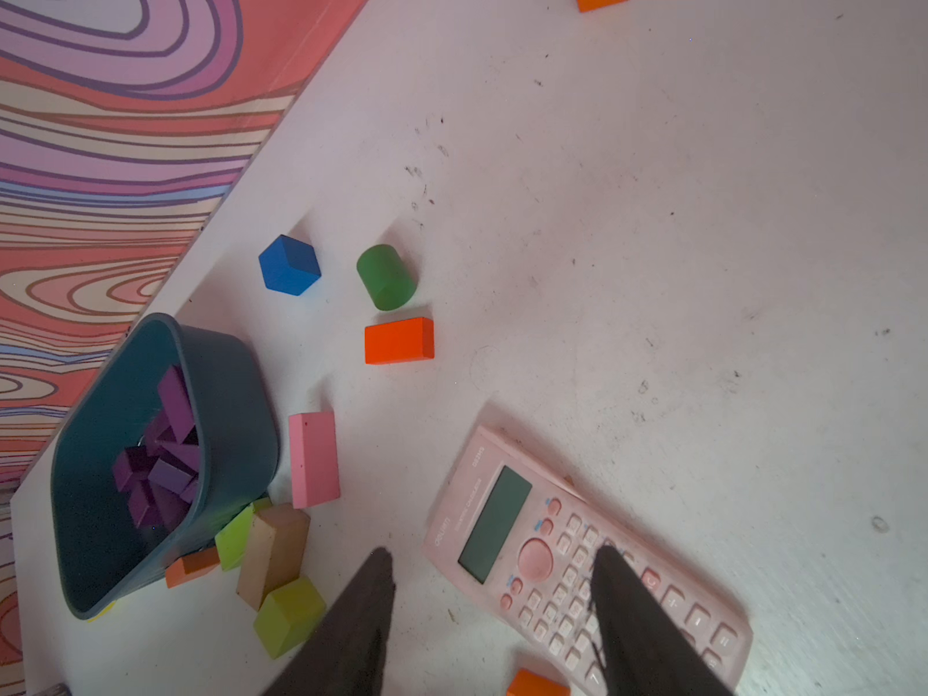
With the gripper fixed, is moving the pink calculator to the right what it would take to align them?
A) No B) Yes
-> A
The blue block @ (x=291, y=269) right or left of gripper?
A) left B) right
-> A
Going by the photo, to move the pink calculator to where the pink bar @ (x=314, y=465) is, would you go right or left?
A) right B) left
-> B
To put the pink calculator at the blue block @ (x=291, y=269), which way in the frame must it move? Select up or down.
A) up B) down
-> A
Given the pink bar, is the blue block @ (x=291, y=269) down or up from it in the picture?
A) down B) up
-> B
